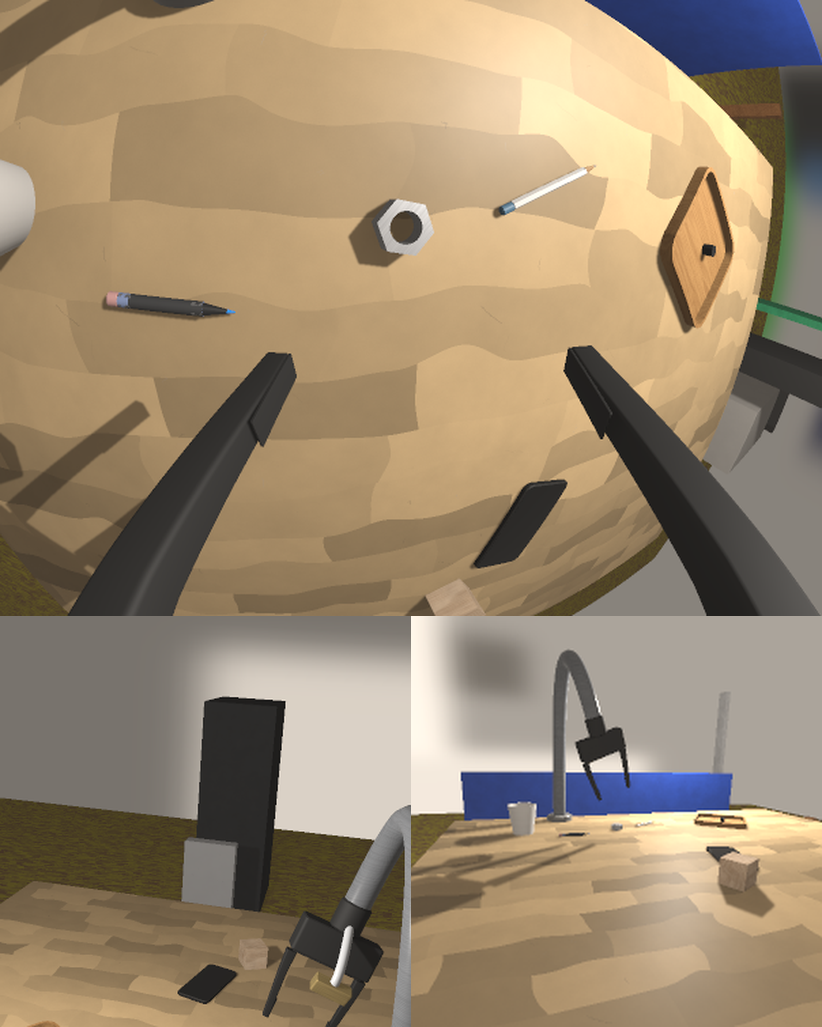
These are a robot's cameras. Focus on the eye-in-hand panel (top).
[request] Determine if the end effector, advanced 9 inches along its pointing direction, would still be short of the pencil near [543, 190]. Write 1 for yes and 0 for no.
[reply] 0
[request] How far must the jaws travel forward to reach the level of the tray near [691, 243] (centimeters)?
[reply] 25.7 centimeters
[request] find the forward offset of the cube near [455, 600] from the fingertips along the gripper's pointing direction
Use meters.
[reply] 0.055 meters
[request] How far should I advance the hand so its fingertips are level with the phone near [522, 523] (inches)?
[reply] 4.8 inches
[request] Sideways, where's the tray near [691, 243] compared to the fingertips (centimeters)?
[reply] right: 33.5 centimeters
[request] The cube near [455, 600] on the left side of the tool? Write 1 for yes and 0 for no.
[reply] 0
